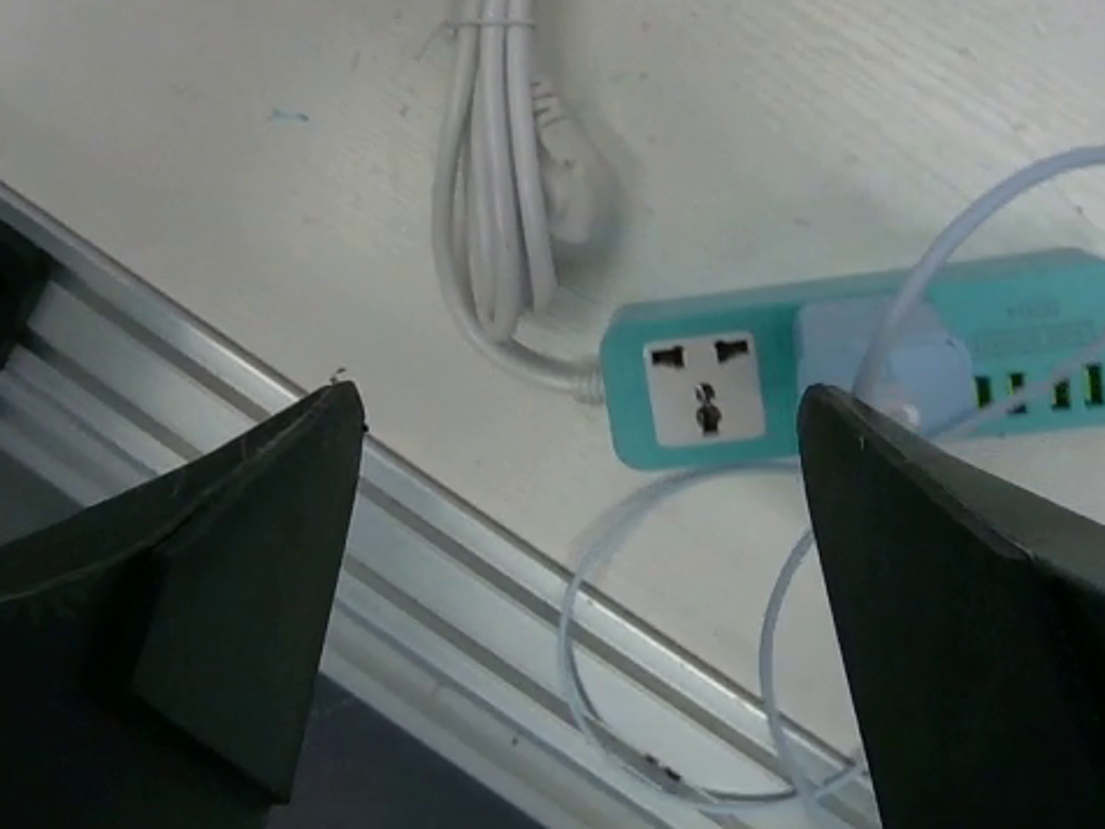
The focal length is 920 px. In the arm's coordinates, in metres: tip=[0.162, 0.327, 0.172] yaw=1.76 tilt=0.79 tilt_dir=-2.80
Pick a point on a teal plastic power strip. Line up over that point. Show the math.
Teal plastic power strip: pixel (704, 370)
Going straight down, the gripper lands at: (652, 313)
Gap right in the image ≈ 0.016 m
Gap up in the image ≈ -0.016 m
Image right, in the arm's axes = (cos(yaw), sin(yaw)) = (cos(1.76), sin(1.76)) = (-0.188, 0.982)
Image up, in the arm's axes = (-sin(yaw), cos(yaw)) = (-0.982, -0.188)
Move = gap right · image right + gap up · image up = 0.016 · (-0.188, 0.982) + (-0.016) · (-0.982, -0.188) = (0.013, 0.019) m
New position = tip + move = (0.162, 0.327) + (0.013, 0.019) = (0.175, 0.346) m
Distance to move = √(0.013² + 0.019²) = 0.023 m
Lined up before moving (within 0.02 m)? 0.023 ≥ 0.02, so no
